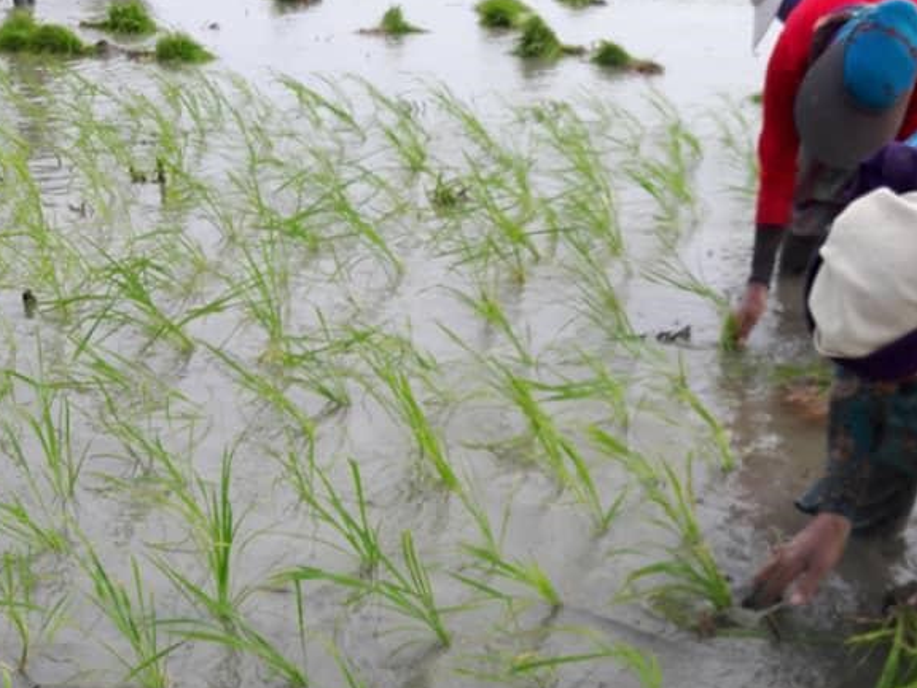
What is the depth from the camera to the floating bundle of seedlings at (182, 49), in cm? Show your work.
Edges: (152, 54), (213, 54)
True size parallel to the image plane ≈ 32.4 cm
Apparent size = 213 - 152 = 61 px
Focal length ≈ 1340 px
Depth = focal length × true size / apparent size = 1340 × 32.4 / 61 = 711.7 cm
